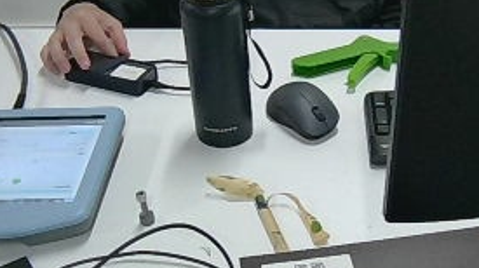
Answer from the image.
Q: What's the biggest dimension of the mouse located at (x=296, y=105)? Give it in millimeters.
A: 93
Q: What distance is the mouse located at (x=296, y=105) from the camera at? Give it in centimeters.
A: 98.5
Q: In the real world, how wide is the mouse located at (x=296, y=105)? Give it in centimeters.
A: 6.3
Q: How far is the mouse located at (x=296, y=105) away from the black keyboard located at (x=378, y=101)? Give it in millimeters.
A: 104
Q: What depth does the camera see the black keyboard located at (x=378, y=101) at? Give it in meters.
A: 1.006
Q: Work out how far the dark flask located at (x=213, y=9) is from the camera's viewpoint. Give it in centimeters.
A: 86.3
